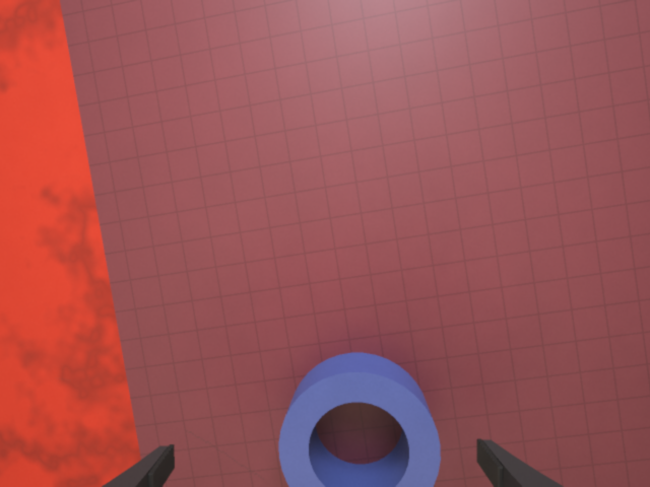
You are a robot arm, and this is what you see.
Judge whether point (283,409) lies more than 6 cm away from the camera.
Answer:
yes
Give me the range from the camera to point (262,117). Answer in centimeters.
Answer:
14.1 cm
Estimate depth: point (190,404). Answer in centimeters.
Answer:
14.9 cm
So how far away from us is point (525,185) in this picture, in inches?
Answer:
5.3 in
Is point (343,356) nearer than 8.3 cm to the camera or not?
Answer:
no
